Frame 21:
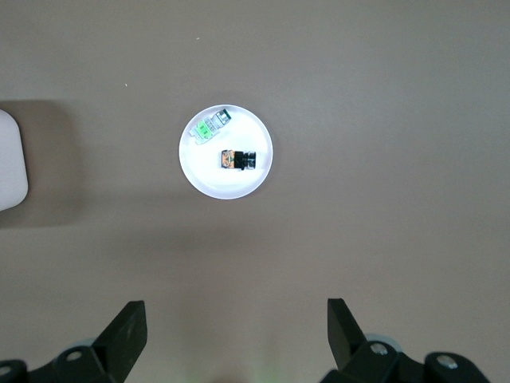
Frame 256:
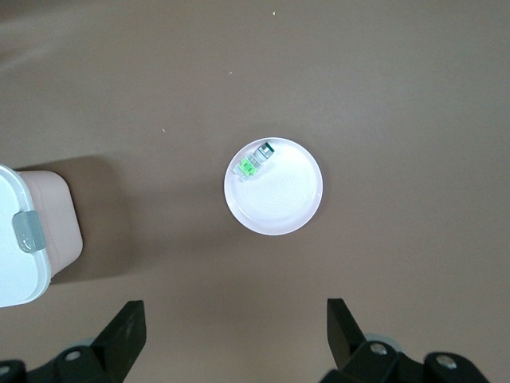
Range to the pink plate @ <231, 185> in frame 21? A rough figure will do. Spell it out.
sixty-three centimetres
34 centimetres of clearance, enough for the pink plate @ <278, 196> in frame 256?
yep
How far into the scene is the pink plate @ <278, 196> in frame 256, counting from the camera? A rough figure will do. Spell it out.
sixty centimetres
